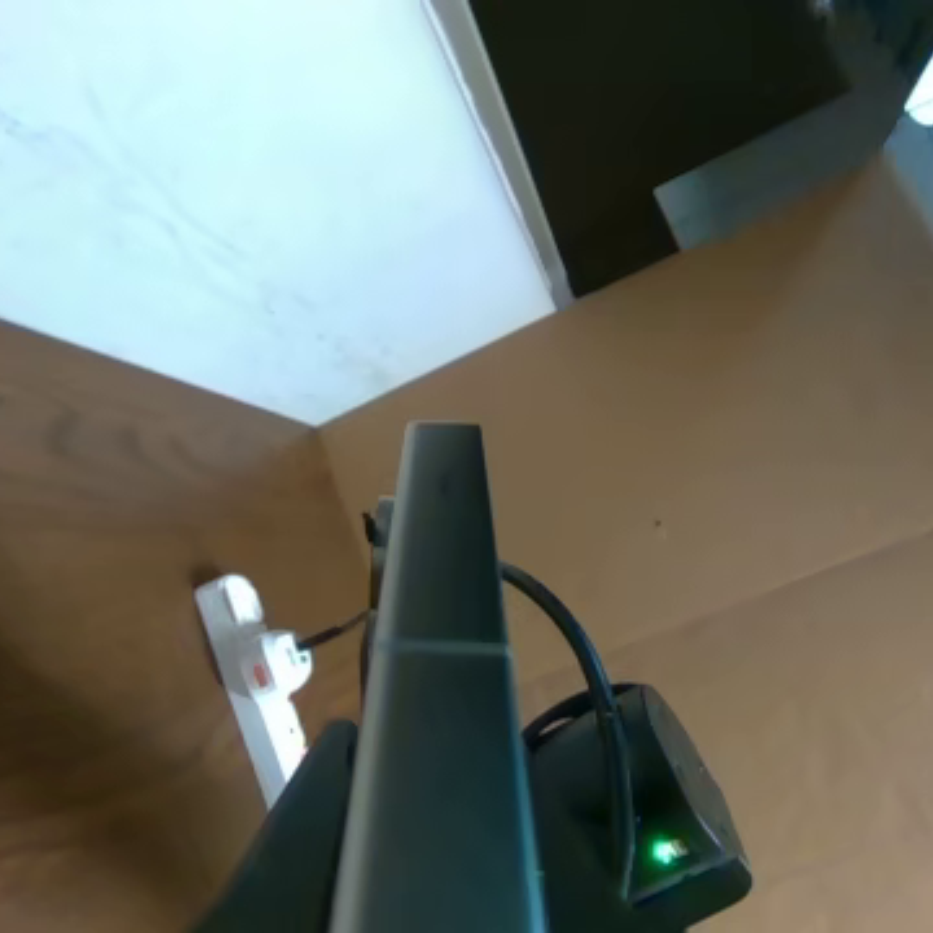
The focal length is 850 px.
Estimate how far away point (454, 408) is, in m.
1.07
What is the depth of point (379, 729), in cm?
7.3
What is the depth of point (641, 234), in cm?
101.7
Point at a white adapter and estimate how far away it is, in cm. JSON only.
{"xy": [260, 656], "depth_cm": 64.8}
